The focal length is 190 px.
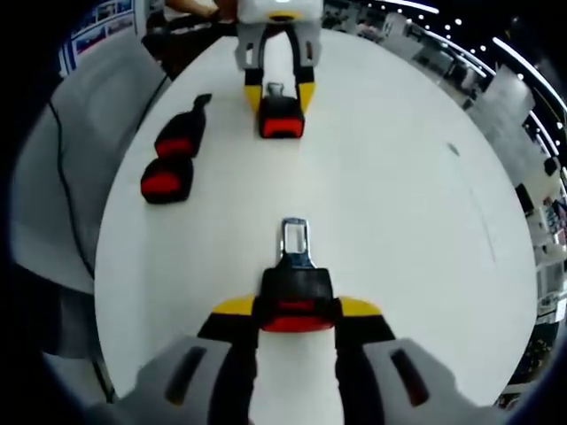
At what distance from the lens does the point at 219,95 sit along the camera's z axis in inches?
9.79

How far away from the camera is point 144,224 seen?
146mm

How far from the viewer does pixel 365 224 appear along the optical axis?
0.563ft

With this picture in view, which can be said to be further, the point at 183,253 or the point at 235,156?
the point at 235,156

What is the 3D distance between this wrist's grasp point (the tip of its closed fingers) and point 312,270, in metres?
0.027

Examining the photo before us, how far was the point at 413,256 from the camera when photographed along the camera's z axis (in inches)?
6.39

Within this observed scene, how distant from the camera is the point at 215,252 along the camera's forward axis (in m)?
0.146

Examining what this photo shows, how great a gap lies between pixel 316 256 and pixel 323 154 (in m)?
0.118

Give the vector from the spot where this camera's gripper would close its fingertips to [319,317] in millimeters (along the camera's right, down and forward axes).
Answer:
(15, 4, -17)

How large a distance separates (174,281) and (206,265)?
34 millimetres

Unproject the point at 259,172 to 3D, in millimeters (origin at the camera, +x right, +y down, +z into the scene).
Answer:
(-31, -45, 184)

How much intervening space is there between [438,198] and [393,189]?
0.293ft

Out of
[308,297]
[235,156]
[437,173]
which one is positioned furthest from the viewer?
[437,173]

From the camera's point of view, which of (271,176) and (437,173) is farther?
(437,173)

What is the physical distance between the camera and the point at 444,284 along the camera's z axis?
15.1cm

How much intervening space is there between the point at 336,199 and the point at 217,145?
0.481 feet

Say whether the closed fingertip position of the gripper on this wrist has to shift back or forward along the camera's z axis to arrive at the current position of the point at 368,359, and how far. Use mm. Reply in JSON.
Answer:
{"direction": "back", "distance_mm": 77}

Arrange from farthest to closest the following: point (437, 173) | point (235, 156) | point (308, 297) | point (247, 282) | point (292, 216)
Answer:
point (437, 173), point (235, 156), point (292, 216), point (247, 282), point (308, 297)

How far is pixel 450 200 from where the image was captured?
0.679ft

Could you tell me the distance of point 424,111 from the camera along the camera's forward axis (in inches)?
13.42

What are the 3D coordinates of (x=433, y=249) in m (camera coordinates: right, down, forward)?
(0.168, 0.038, 0.169)

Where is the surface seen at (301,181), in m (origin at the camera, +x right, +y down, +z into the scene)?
(0.012, -0.036, 0.185)

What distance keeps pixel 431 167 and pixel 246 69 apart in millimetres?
298

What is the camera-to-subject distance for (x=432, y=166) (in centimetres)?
23.2

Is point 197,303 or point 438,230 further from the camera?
point 438,230

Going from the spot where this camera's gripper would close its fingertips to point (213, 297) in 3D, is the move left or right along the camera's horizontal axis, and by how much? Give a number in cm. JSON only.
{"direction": "left", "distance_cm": 6.4}

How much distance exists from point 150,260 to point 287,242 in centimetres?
12.9
